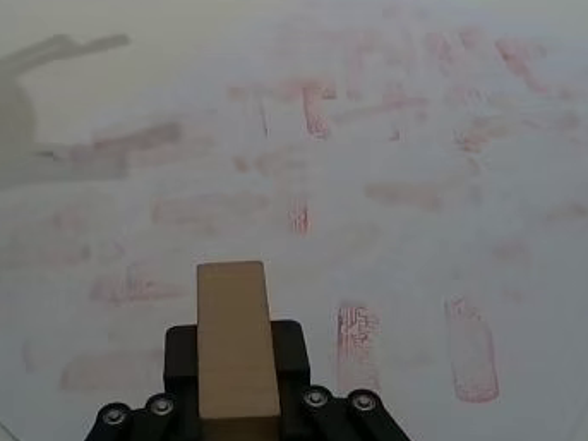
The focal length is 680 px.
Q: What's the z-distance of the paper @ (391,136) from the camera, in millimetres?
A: 280 mm.
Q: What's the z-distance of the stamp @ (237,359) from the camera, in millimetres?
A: 152 mm.
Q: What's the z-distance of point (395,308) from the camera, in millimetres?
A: 220 mm.
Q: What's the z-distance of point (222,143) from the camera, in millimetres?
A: 271 mm.
